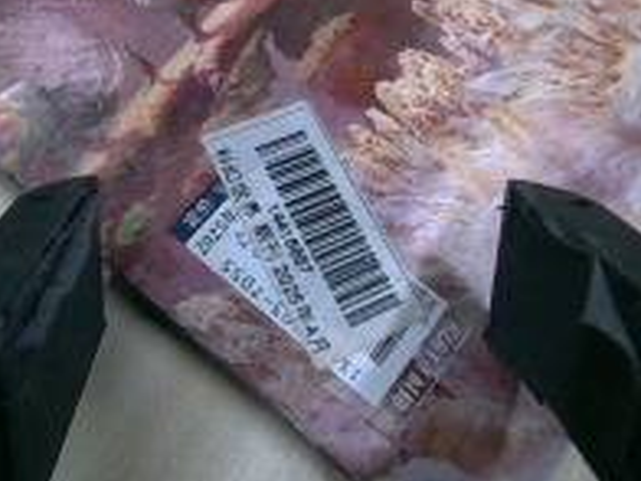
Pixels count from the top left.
Report the depth value at the point at (50, 348).
A) 6.9cm B) 14.9cm
A) 6.9cm
Of the two, the magazine near (400, 17) and the point at (31, 263), which one is farther back?
A) the point at (31, 263) B) the magazine near (400, 17)
B) the magazine near (400, 17)
which one closer to camera, the point at (27, 417) or the point at (384, 266)?
A) the point at (27, 417) B) the point at (384, 266)
A) the point at (27, 417)
Estimate the camera's range to the point at (165, 148).
A) 19.5cm B) 11.0cm
B) 11.0cm
does the point at (433, 175) sit further than 8cm away from the lens
A) No B) Yes
B) Yes
Tell me the distance between the magazine near (400, 17) and the point at (433, 175).
A) 10.1cm B) 1.8cm C) 3.2cm D) 5.7cm
C) 3.2cm
